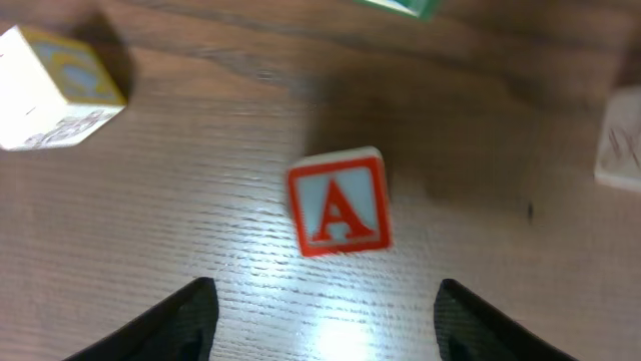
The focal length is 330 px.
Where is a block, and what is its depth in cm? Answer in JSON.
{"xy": [61, 96], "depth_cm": 10.6}
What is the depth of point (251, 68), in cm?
12.5
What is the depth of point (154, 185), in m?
0.14
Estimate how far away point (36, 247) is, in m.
0.15
